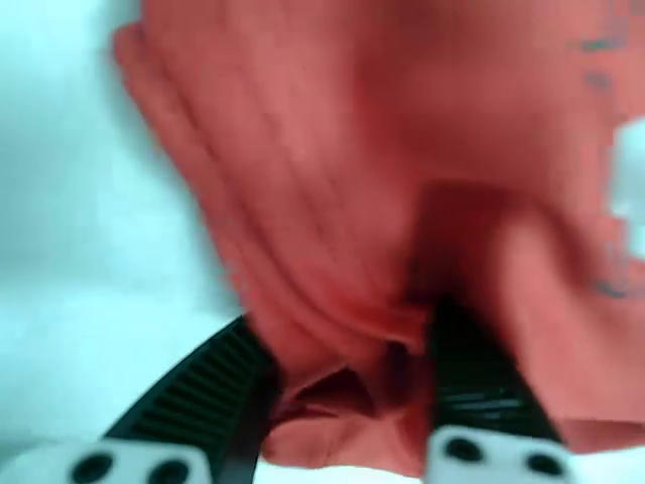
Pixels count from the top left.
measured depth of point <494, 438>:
0.076 m
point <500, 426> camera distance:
0.079 m
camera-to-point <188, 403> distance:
0.088 m
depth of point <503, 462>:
0.072 m
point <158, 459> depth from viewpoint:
0.073 m
